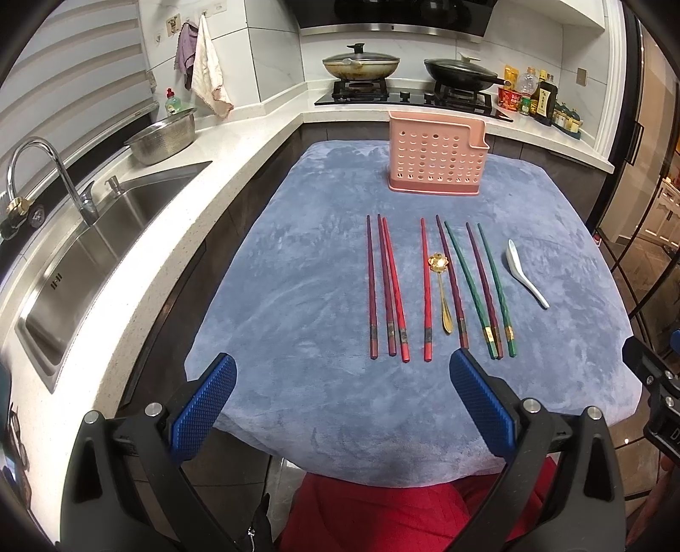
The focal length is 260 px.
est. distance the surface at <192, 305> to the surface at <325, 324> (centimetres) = 22.3
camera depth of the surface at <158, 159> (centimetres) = 60.5
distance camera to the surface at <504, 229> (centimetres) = 38.5
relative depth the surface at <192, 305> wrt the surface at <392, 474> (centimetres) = 15.4
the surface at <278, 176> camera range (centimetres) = 67.5
